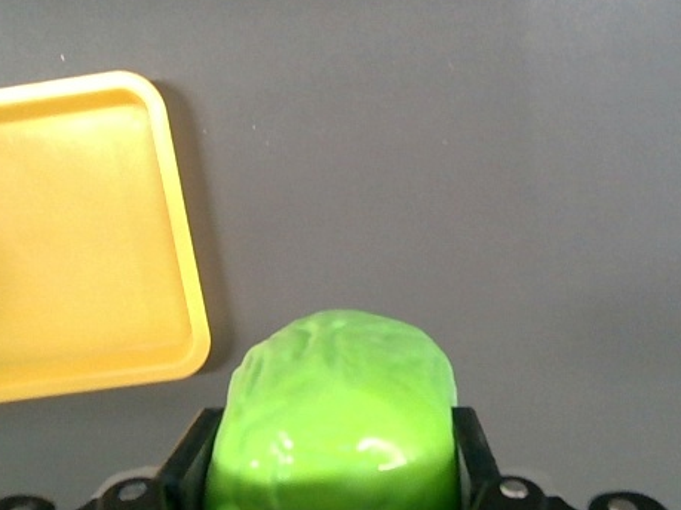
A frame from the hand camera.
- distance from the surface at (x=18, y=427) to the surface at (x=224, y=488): 51.9 cm.
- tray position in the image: (x=31, y=239)
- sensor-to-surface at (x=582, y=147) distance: 48.9 cm.
